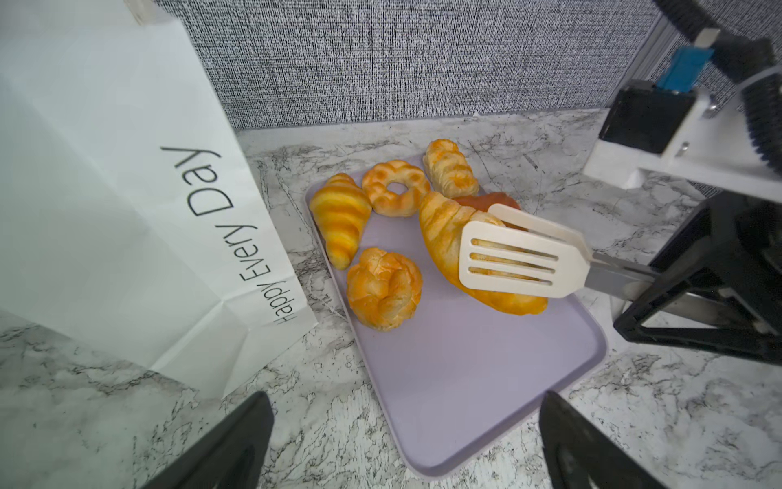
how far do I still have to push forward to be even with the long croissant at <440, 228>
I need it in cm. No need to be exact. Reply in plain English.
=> Measured along the approach axis, the fingertips are short of the long croissant at <440, 228> by 16 cm.
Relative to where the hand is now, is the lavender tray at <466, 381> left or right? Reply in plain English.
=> The lavender tray at <466, 381> lies to the gripper's right.
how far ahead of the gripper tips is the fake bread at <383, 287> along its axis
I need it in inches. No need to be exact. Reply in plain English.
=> The along-axis distance from the fingertips to the fake bread at <383, 287> works out to 7 in.
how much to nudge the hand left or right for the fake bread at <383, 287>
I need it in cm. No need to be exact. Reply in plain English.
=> The off-center distance of the fake bread at <383, 287> from the gripper centerline is 2 cm to the left.
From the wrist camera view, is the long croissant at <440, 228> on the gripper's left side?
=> no
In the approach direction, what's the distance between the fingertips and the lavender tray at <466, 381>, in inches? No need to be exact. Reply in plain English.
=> Along the gripper's pointing direction, the lavender tray at <466, 381> lies ahead of the fingertips by 6 in.
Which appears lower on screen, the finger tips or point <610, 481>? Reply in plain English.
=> Point <610, 481> is lower in the picture.
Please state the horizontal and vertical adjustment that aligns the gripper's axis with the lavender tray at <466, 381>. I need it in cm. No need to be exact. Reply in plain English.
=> Aligning the claw with the lavender tray at <466, 381> in the gripper's frame takes 7 cm to the right and 16 cm down.
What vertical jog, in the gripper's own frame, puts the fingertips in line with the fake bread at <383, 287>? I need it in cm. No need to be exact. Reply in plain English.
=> The TCP, moving up or down in the gripper frame to center on the fake bread at <383, 287>, needs to go 8 cm down.
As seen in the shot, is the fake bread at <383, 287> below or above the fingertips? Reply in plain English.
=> The fake bread at <383, 287> appears above the fingertips in the shot.
